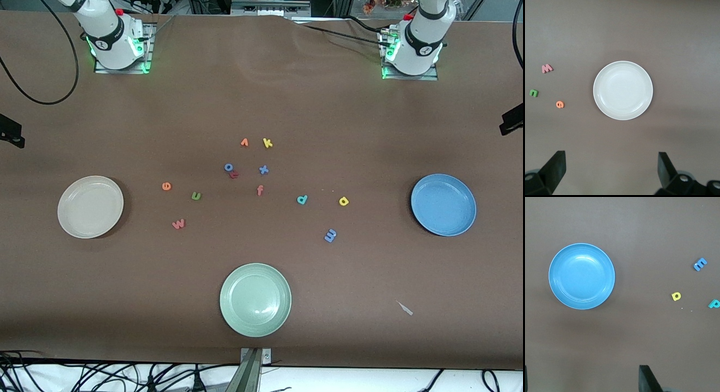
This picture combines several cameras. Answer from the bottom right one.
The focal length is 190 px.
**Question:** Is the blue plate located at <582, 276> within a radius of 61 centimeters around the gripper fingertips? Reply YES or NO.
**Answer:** YES

